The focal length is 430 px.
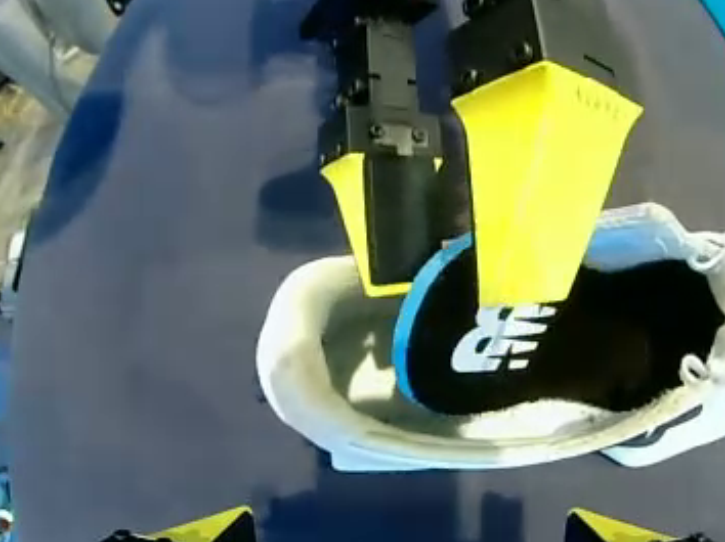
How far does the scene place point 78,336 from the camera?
23.4 cm

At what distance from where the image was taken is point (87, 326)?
0.774ft

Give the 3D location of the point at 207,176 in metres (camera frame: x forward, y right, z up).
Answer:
(0.261, -0.099, 0.063)

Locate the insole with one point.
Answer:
[588,350]

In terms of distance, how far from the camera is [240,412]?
0.210 meters

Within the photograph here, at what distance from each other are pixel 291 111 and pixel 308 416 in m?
0.224

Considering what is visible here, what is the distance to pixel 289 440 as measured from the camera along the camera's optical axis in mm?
203

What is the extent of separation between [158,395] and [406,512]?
0.490 feet

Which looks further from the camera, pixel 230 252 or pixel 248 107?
pixel 248 107

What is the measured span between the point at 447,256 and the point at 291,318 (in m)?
0.038

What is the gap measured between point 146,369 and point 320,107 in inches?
7.60

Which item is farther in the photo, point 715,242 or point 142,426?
point 142,426

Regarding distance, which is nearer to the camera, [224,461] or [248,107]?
[224,461]

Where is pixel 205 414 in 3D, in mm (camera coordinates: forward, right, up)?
(211, -85, -73)

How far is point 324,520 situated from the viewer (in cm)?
18.7

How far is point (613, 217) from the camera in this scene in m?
0.113

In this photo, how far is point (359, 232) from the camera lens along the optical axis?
10.6cm

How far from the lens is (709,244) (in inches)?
4.34
